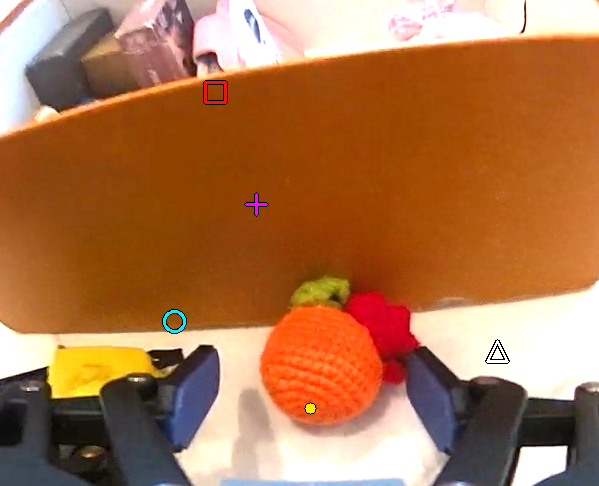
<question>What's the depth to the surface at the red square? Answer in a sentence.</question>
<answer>The camera is separated from the surface at the red square by 112 millimetres.</answer>
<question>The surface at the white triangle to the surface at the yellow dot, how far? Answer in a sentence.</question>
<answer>The surface at the yellow dot lies at a distance from the surface at the white triangle of about 78 millimetres.</answer>
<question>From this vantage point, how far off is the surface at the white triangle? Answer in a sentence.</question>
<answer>The camera is separated from the surface at the white triangle by 176 millimetres.</answer>
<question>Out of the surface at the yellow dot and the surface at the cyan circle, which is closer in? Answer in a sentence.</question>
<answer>Measured from the camera, the closer of the surface at the yellow dot and the surface at the cyan circle is the surface at the yellow dot.</answer>
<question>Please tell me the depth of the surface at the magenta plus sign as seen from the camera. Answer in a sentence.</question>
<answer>The surface at the magenta plus sign sits 141 millimetres from the camera.</answer>
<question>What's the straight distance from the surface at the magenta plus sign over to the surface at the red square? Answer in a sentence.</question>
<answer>The surface at the magenta plus sign and the surface at the red square are 39 millimetres apart.</answer>
